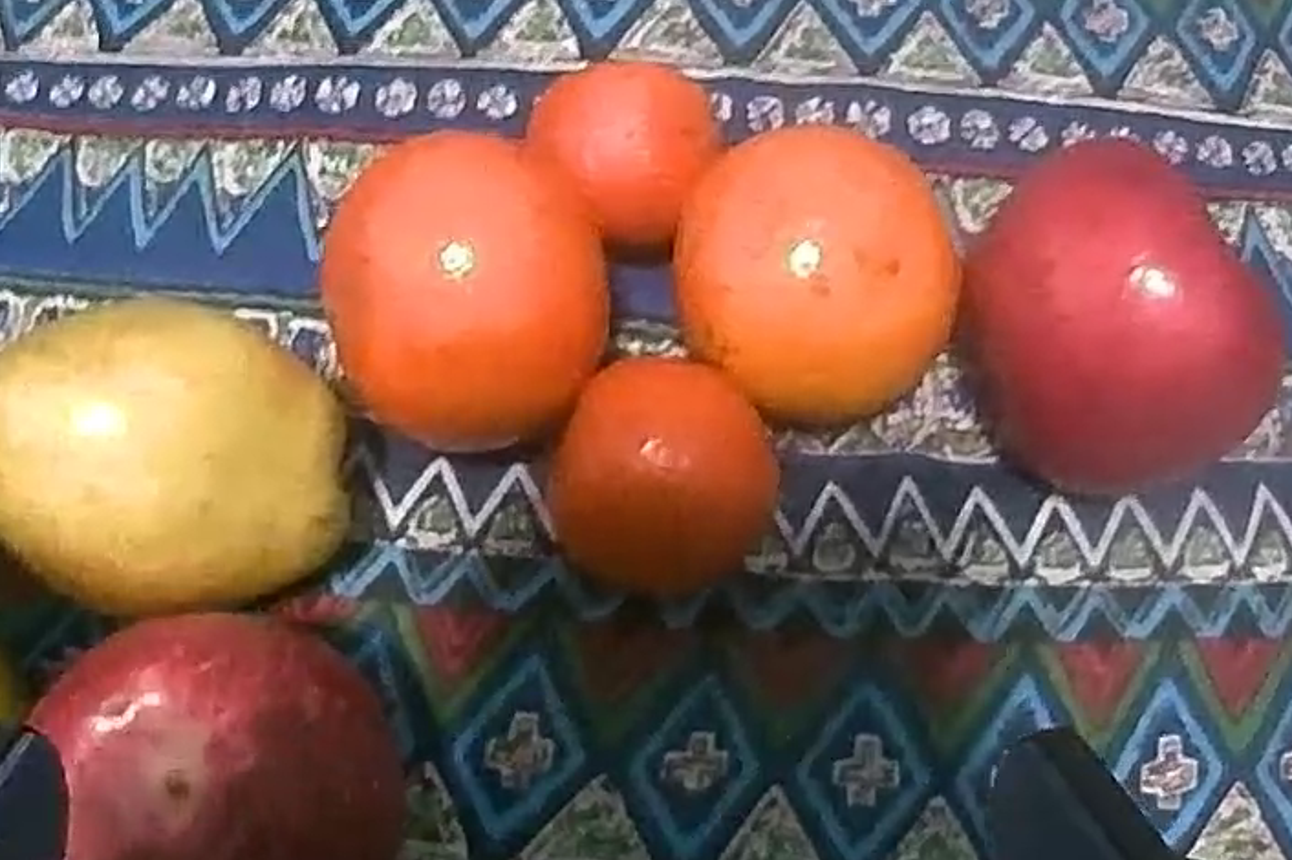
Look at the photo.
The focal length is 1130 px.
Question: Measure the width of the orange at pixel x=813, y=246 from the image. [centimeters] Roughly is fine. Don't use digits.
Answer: Six centimetres

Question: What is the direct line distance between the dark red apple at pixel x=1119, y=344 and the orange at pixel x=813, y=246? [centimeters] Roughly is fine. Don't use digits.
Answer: Six centimetres

